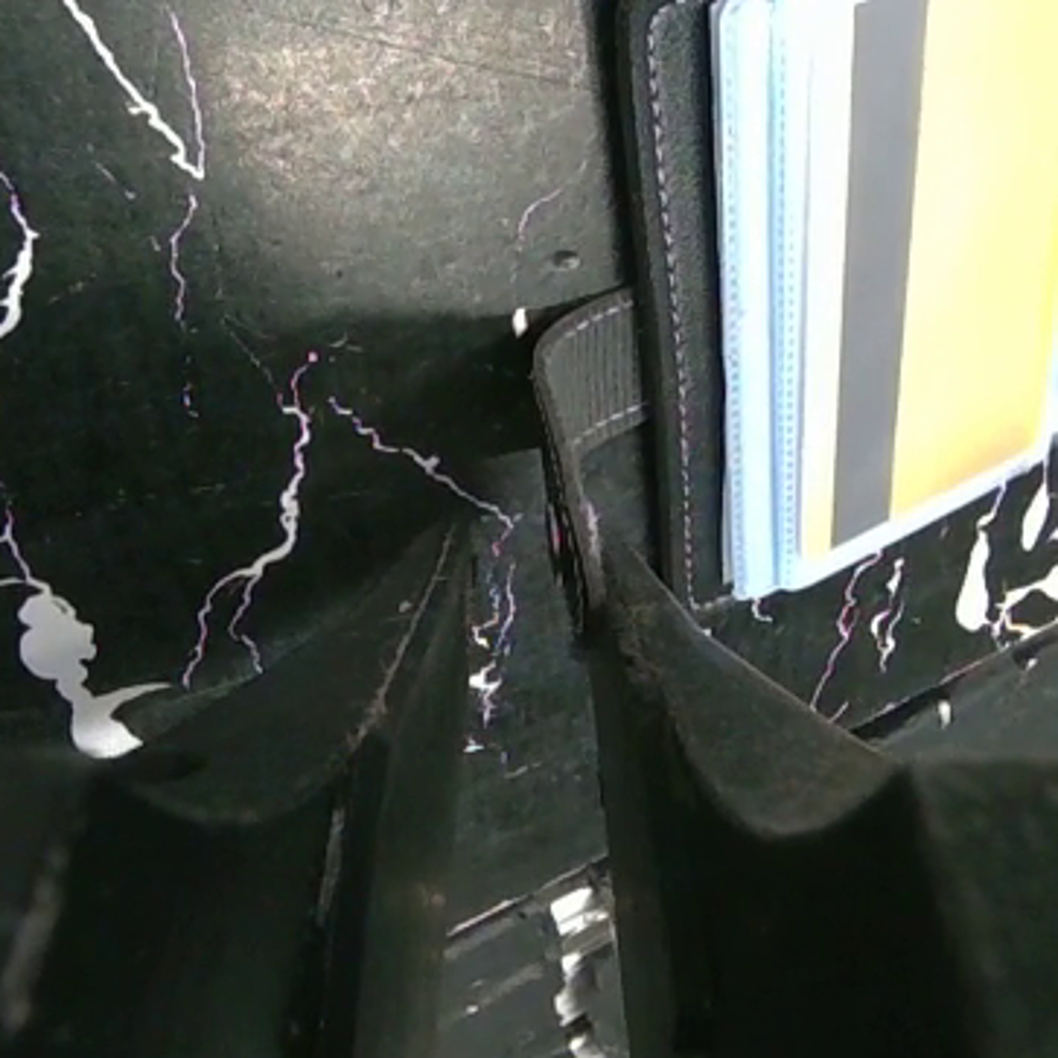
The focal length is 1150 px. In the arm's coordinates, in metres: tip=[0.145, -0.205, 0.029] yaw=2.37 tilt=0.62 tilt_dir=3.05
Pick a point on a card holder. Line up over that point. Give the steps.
Card holder: pixel (663, 30)
Spot straight below the gripper: (476, 499)
Offset right in the image ≈ 0.024 m
Offset up in the image ≈ 0.063 m
Image right, in the arm's axes = (cos(yaw), sin(yaw)) = (cos(2.37), sin(2.37)) = (-0.717, 0.697)
Image up, in the arm's axes = (-sin(yaw), cos(yaw)) = (-0.697, -0.717)
Move = offset right × image right + offset up × image up = 0.024 × (-0.717, 0.697) + 0.063 × (-0.697, -0.717) = (-0.061, -0.028) m
New position = tip + move = (0.145, -0.205) + (-0.061, -0.028) = (0.084, -0.233) m
Distance to move = √((-0.061)² + (-0.028)²) = 0.067 m
Lined up to begin with (within 0.02 m)? 0.067 ≥ 0.02, so no
